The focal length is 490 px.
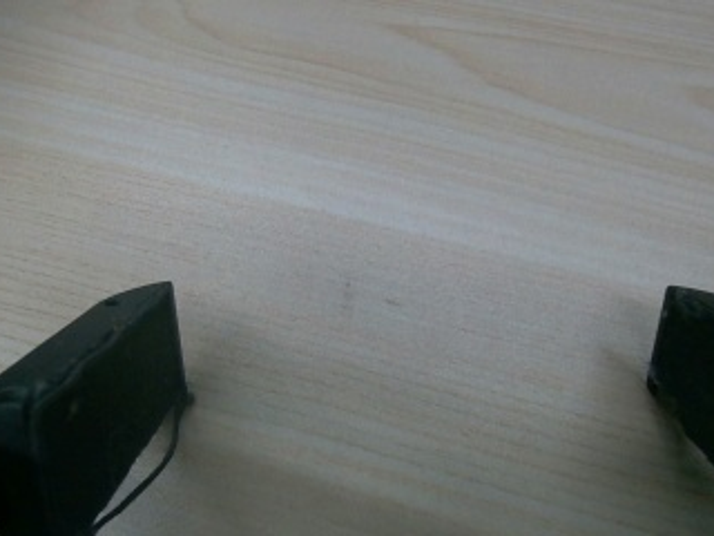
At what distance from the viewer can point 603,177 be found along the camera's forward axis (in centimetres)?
11.7

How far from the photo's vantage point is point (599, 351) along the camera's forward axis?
0.097 m

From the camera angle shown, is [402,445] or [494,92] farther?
[494,92]

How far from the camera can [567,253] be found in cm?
10.8

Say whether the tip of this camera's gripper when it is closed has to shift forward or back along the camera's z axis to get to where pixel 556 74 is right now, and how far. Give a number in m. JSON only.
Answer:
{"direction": "forward", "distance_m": 0.021}

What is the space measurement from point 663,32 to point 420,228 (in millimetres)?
103

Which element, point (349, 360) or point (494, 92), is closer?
point (349, 360)

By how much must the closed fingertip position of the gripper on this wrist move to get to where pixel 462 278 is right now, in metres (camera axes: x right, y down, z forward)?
(0.011, -0.004, -0.006)

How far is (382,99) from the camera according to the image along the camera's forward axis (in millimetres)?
131

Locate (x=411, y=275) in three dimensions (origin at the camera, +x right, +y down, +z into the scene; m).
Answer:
(0.012, 0.002, 0.106)

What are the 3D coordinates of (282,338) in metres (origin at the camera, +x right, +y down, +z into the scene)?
(-0.015, 0.014, 0.100)

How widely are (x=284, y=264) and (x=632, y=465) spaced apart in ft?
0.260

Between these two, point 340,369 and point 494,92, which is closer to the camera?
point 340,369

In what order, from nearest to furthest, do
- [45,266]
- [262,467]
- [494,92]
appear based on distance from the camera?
[262,467]
[45,266]
[494,92]

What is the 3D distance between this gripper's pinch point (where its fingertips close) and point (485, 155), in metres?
0.041

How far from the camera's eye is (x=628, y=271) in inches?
4.15

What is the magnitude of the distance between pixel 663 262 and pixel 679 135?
40 mm

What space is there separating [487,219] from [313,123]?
0.169ft

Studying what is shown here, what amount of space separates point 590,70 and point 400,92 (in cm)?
5.5

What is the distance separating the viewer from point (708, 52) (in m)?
0.137

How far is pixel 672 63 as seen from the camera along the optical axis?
0.135m

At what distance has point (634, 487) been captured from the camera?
86mm

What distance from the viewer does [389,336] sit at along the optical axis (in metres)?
0.100

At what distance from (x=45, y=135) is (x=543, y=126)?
129 mm

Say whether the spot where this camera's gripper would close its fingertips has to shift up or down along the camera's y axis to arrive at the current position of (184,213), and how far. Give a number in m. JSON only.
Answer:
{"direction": "up", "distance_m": 0.019}

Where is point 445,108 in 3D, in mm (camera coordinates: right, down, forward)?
(24, -43, 129)

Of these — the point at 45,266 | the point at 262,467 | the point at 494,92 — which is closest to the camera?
the point at 262,467
